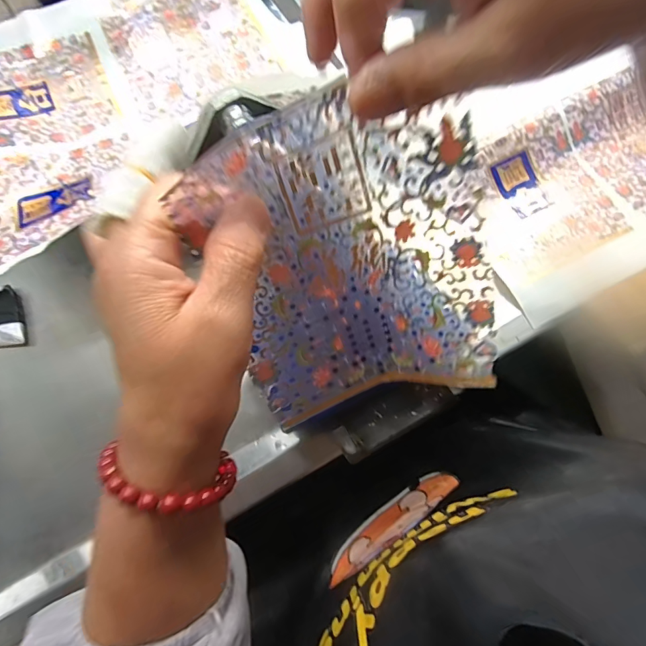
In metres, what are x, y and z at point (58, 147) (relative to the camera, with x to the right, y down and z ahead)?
(-0.244, -0.162, 0.400)

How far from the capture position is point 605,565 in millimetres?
150

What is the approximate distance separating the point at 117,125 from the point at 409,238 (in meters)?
0.35

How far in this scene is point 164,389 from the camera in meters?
0.15

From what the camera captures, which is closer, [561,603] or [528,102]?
[561,603]

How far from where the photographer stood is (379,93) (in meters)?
0.16

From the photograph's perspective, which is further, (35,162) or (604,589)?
(35,162)

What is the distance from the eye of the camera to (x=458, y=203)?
180 mm

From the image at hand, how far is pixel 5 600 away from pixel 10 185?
341 mm

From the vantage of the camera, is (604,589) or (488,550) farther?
(488,550)

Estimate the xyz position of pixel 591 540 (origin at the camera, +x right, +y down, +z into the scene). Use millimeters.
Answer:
(108, 88, 162)

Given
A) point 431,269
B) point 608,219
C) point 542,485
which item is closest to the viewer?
point 431,269

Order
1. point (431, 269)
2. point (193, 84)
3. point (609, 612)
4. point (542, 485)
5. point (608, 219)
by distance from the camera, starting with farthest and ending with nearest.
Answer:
point (193, 84) → point (608, 219) → point (542, 485) → point (431, 269) → point (609, 612)

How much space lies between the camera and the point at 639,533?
0.528ft

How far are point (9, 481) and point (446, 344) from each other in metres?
0.41

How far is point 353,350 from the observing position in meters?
0.22

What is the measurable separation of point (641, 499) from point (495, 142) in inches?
13.10

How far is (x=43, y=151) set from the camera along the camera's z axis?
39.4cm

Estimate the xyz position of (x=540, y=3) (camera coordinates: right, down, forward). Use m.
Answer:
(0.065, -0.094, 0.124)

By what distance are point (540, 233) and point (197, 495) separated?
36.4 centimetres

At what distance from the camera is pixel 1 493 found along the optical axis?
14.63 inches

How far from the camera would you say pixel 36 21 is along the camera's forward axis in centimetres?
44.4

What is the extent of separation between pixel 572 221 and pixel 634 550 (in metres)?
0.31
